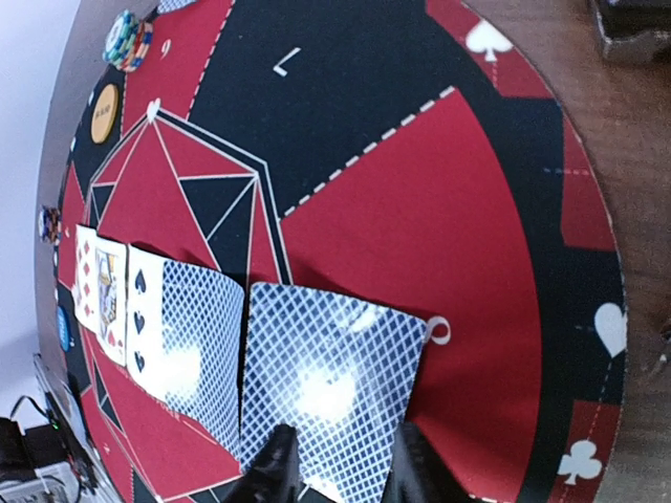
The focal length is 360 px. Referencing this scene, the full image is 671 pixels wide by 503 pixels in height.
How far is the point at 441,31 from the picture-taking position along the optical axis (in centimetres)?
9.8

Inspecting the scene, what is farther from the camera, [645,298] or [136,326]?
[136,326]

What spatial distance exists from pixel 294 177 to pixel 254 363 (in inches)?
2.83

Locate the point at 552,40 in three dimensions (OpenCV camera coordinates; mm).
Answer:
(64, -63, 81)

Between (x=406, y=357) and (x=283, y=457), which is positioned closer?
(x=283, y=457)

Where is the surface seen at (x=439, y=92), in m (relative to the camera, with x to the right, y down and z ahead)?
(0.030, -0.048, 0.099)

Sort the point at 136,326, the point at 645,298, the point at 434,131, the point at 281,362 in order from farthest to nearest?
the point at 136,326
the point at 281,362
the point at 434,131
the point at 645,298

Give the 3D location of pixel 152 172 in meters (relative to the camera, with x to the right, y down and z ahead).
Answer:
(-0.109, -0.044, 0.185)

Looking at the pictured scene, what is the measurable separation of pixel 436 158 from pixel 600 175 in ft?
0.158

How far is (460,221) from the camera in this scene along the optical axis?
0.319 ft

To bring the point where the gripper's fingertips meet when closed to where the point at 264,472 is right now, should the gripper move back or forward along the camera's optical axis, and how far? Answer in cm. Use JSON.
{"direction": "back", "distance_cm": 2.6}

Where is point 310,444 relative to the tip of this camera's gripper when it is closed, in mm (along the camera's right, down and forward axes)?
(-13, 19, 29)

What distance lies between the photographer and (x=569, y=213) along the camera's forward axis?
8.1 centimetres

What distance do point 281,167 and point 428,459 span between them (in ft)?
0.357

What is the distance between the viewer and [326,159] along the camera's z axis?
4.76 inches

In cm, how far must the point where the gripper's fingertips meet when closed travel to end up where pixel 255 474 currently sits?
3.4

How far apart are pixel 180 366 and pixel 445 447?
13.0 cm

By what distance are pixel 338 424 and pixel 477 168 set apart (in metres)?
0.096

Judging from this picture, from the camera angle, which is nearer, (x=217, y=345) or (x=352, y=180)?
(x=352, y=180)

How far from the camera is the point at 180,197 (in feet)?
0.549

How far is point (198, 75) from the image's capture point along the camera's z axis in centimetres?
16.3

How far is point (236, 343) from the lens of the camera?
0.438ft

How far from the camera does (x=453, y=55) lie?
9.6cm

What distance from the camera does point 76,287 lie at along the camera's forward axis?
26.8cm

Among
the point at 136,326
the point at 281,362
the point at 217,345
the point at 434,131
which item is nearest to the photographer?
the point at 434,131

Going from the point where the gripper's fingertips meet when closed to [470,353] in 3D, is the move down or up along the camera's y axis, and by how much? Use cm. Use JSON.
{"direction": "up", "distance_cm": 2.4}
